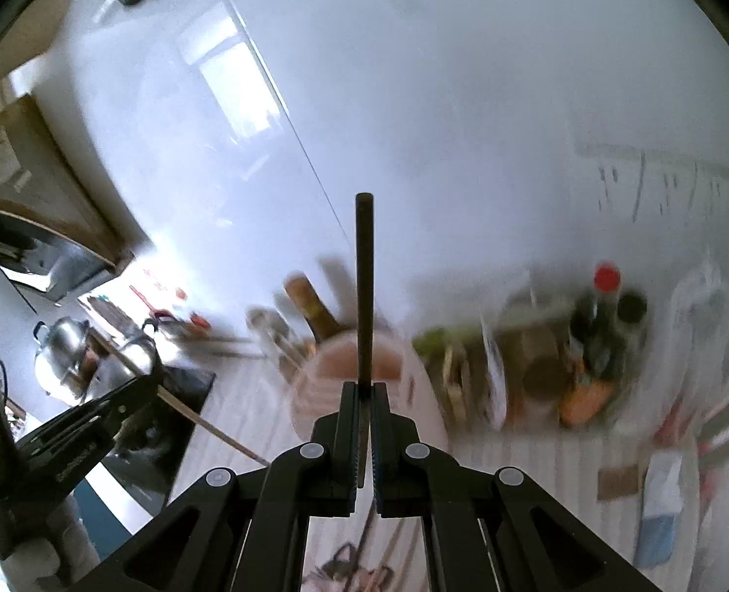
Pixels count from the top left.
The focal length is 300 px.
Input: At what distance from the camera does the holder at (336, 368) appear (cm)? Digits only.
Output: 32.4
Input: Distance from the spot at pixel (180, 319) to the spot at pixel (183, 240) (cm)? Digits only.
Output: 31.2
Input: What depth would a depth sensor at the camera report for the spot at pixel (183, 240) (cm)? Digits only.
Output: 45.5
Input: Judge whether the spot at pixel (180, 319) lies more than 120 centimetres away from the camera. Answer yes or no.
Output: no
Input: Work out how far the spot at pixel (201, 362) is from the camera's viewpoint. I need it in cm. Digits only.
Output: 72.4
